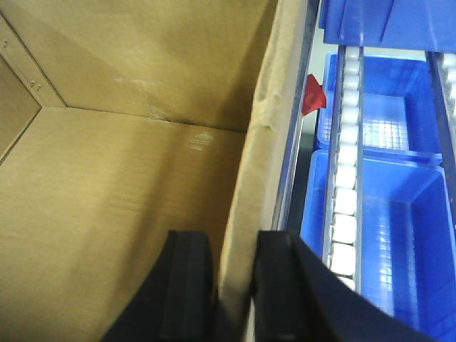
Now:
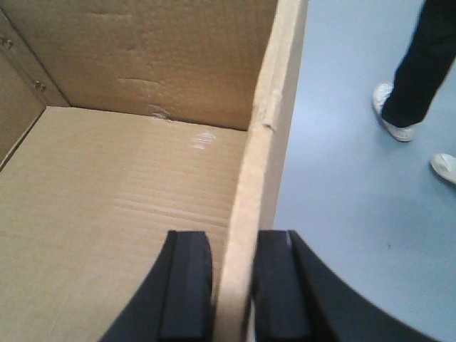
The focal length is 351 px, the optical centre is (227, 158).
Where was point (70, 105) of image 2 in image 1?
[66, 105]
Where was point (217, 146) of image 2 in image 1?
[215, 148]
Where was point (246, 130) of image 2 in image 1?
[244, 131]
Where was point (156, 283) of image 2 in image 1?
on the gripper
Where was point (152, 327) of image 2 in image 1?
on the gripper
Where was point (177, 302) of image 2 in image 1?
on the gripper
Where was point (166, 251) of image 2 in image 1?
on the gripper
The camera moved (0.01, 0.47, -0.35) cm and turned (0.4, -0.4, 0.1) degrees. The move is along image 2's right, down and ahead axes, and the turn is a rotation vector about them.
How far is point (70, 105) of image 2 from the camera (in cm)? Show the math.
In image 1: (66, 105)
Lens distortion: small
Without the rotation = (66, 105) rotated by (-0.4, 0.4, -0.1) degrees = (69, 108)
Disparity in y = 108 - 105 = 3 px, too small to triangulate
Depth: about 39.9 cm
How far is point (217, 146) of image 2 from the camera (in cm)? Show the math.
In image 1: (215, 148)
Lens distortion: small
Without the rotation = (215, 148) rotated by (-0.4, 0.4, -0.1) degrees = (217, 150)
Disparity in y = 150 - 146 = 4 px, too small to triangulate
Depth: about 35.7 cm
